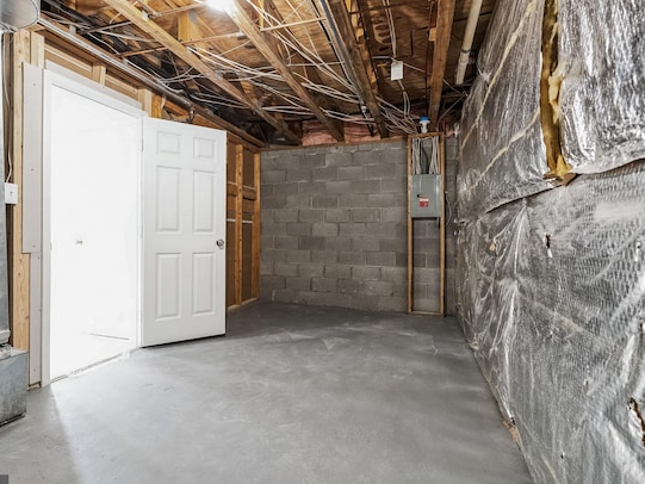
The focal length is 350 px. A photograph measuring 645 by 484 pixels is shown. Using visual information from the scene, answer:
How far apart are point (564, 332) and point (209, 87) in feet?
11.7

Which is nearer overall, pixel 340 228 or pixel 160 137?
pixel 160 137

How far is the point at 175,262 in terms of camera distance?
9.78 feet

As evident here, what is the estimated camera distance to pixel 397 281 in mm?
4343

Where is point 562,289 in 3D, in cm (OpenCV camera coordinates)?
(77, 15, 115)

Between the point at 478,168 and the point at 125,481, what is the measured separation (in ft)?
8.79

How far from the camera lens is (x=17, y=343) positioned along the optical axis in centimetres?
191

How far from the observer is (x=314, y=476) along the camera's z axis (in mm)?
1355

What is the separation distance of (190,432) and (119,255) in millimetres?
1877

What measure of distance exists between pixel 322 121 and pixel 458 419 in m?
3.19

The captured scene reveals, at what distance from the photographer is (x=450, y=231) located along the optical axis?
412 centimetres

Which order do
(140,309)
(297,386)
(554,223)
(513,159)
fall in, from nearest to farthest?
(554,223) < (513,159) < (297,386) < (140,309)

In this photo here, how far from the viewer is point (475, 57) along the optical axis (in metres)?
3.03

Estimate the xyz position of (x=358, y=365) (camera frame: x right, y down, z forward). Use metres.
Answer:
(0.26, 0.90, 2.53)

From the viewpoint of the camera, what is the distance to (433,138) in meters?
4.11

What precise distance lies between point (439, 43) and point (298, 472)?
2612mm

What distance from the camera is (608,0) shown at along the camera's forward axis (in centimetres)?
85

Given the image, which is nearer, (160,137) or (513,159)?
(513,159)

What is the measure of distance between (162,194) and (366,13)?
2.11 m

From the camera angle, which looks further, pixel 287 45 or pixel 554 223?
pixel 287 45

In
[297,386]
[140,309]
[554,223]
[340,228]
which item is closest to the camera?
[554,223]

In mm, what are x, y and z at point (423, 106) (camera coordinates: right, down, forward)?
(1182, -1588, 4162)

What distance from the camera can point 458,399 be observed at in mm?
2038
